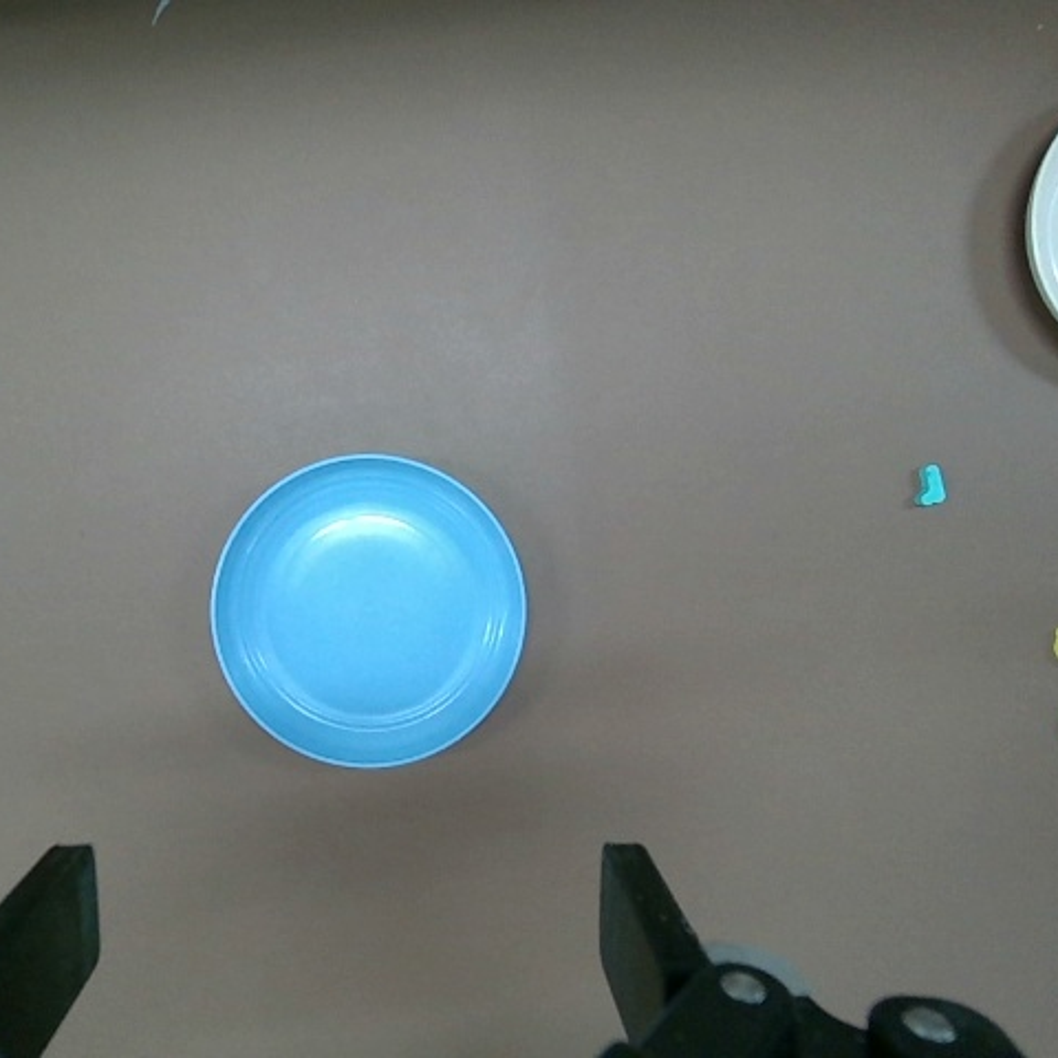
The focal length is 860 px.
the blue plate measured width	197 millimeters
